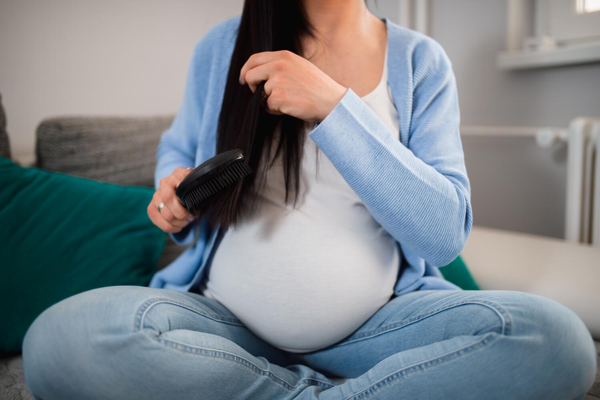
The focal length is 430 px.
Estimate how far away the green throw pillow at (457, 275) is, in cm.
91.7
